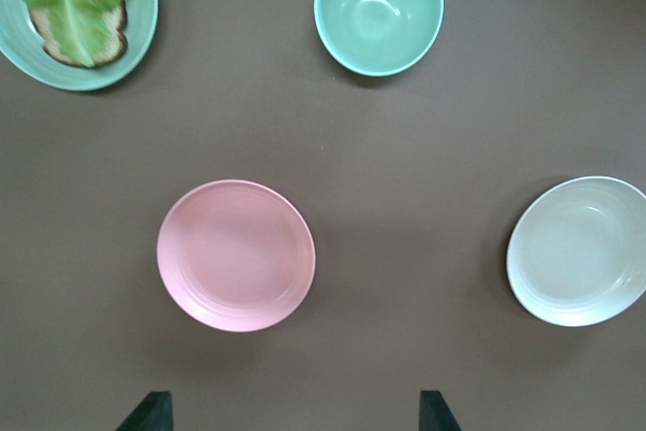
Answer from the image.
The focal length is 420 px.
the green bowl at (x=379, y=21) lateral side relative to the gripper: right
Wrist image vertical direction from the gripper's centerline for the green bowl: up
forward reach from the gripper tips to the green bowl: 33.4 cm
